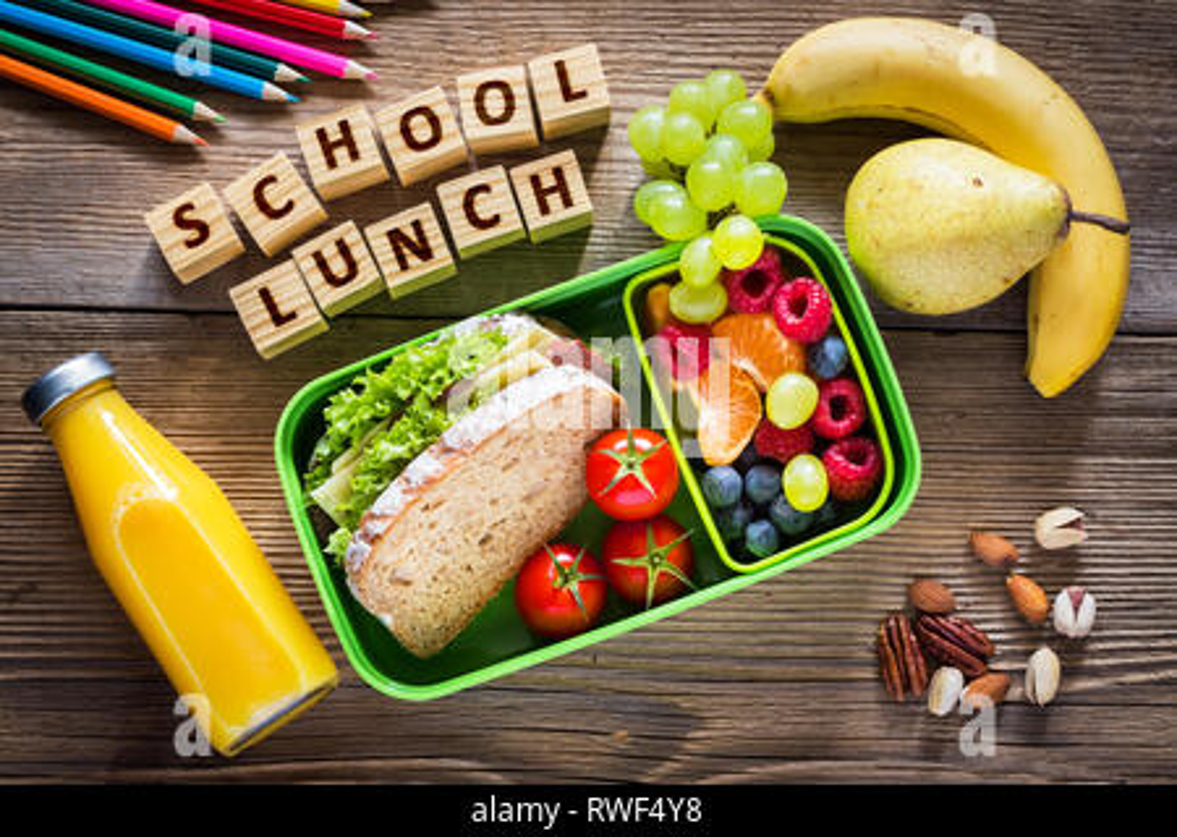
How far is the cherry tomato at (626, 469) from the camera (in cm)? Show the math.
Edge pixels: (585, 474), (680, 474)
Real span ≈ 3.3 cm
Span in pixels = 680 − 585 = 95 px
Focal length ≈ 1270 px
Distance from the camera = focal length × real span ÷ span in pixels = 1270 × 3.3 ÷ 95 = 44.1 cm
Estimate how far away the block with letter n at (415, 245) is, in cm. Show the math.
Edge pixels: (396, 213), (426, 287)
Real span ≈ 2.9 cm
Span in pixels = √((426 − 396)² + (287 − 213)²) = 80 px
Distance from the camera = focal length × real span ÷ span in pixels = 1270 × 2.9 ÷ 80 = 46.0 cm
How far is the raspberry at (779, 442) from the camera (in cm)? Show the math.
Edge pixels: (752, 442), (814, 442)
Real span ≈ 2.2 cm
Span in pixels = 814 − 752 = 62 px
Distance from the camera = focal length × real span ÷ span in pixels = 1270 × 2.2 ÷ 62 = 45.1 cm
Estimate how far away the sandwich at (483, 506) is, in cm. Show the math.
Edge pixels: (346, 587), (585, 348)
Real span ≈ 11.8 cm
Span in pixels = √((585 − 346)² + (587 − 348)²) = 338 px
Distance from the camera = focal length × real span ÷ span in pixels = 1270 × 11.8 ÷ 338 = 44.3 cm
